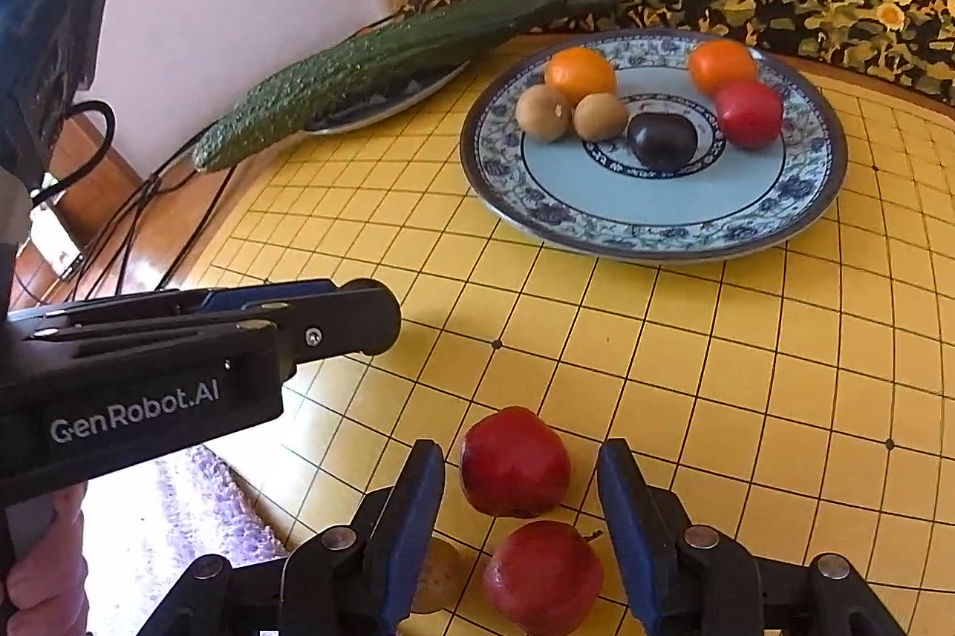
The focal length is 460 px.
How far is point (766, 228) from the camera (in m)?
0.144
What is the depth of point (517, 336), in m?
0.163
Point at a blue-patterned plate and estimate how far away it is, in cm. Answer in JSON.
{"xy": [734, 202], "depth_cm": 16.1}
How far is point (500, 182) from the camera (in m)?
0.185
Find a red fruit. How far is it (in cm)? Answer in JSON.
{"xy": [515, 466], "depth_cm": 11.3}
